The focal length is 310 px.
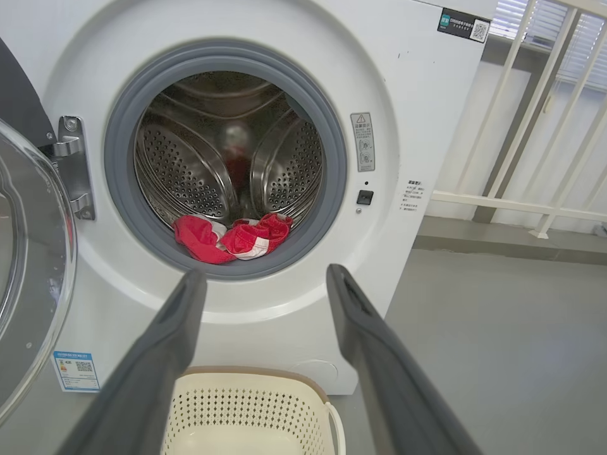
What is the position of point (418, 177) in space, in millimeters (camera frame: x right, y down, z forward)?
(154, -68, 430)

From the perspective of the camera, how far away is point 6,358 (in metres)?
0.26

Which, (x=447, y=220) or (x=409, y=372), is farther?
(x=447, y=220)

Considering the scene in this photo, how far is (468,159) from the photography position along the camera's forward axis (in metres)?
1.37

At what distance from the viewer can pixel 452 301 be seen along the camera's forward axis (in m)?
1.06

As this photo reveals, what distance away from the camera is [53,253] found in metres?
0.26

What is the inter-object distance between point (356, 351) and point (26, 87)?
36.2 cm

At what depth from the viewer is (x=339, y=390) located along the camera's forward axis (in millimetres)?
617

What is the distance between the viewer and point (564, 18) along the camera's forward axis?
1132 mm

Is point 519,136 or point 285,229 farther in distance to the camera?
point 519,136

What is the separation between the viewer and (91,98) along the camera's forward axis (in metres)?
0.33

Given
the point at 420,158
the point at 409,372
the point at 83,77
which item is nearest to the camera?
the point at 409,372

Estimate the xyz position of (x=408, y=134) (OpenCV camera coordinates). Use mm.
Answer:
(132, -118, 401)

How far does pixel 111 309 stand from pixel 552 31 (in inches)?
65.30

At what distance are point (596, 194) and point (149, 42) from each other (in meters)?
1.97

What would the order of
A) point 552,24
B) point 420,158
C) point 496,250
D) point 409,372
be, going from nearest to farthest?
point 409,372 < point 420,158 < point 552,24 < point 496,250

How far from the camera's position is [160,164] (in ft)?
2.16

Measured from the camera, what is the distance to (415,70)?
1.206ft

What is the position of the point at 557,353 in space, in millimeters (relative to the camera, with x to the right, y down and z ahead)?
(718, 357, 915)

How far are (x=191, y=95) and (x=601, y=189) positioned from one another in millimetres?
1915

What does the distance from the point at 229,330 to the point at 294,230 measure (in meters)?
0.19

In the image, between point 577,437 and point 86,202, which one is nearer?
point 86,202

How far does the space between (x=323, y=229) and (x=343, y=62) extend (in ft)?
0.72
